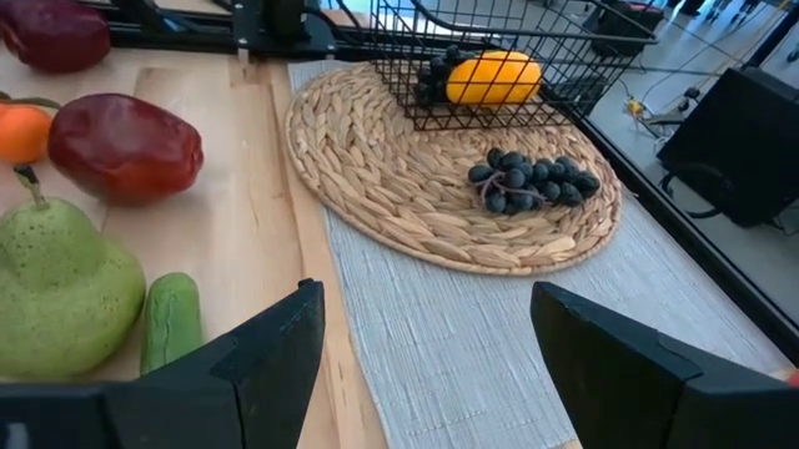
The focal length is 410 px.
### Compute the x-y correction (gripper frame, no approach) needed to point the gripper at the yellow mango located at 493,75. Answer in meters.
0.091 meters right, then 0.056 meters up

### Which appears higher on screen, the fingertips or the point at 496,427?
the fingertips

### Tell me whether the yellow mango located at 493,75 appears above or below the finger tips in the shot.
above

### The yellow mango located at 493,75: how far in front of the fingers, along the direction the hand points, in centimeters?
36.1 centimeters

